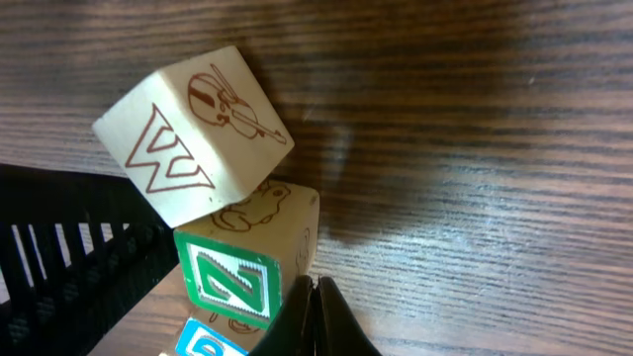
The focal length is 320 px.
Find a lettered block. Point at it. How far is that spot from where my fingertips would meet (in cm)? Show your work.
Where the fingertips would meet: at (312, 294), depth ≈ 9.5 cm
Lettered block: at (192, 133), depth ≈ 6.2 cm
Forward = object depth − fingertip depth = 6.2 − 9.5 = -3.3 cm
Right of the fingertips ≈ -2.3 cm
Down from the fingertips ≈ -4.3 cm
Straight-line distance = √(forward² + right² + down²) = √((-3.3)² + (-2.3)² + (-4.3)²) = 5.9 cm
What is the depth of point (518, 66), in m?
0.07
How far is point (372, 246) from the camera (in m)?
0.10
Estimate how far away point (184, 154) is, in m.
0.07
